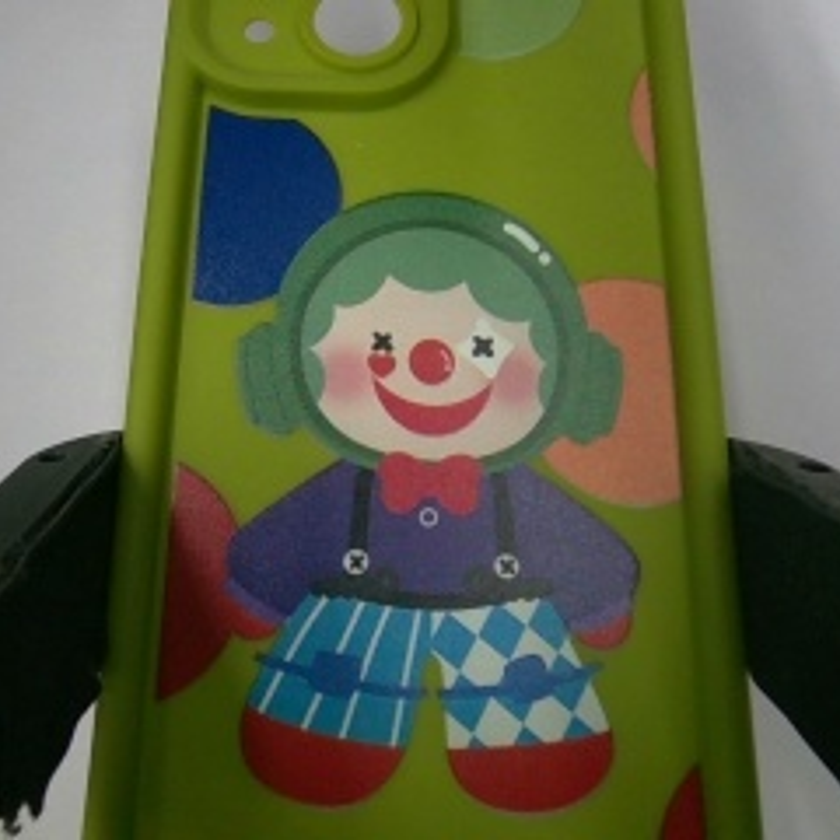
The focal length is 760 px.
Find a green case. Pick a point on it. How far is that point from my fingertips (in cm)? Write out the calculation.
Where the fingertips would meet: at (403, 464), depth ≈ 11.2 cm
Green case: at (428, 621), depth ≈ 7.6 cm
Ahead = object depth − fingertip depth = 7.6 − 11.2 = -3.6 cm
Right of the fingertips ≈ 0.0 cm
Down from the fingertips ≈ 1.4 cm
Total distance = √(ahead² + right² + down²) = √((-3.6)² + 0.0² + 1.4²) = 3.9 cm
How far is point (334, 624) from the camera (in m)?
0.075
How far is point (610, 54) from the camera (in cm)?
9.4
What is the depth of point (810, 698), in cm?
6.9
